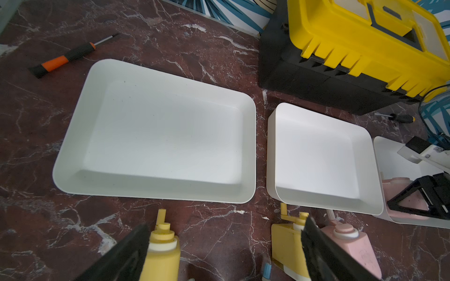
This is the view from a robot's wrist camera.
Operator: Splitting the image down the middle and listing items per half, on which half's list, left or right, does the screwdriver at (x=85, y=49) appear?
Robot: left
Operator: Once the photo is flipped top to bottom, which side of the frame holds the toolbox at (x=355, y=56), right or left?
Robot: right
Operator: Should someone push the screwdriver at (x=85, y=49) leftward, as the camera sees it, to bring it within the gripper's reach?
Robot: no
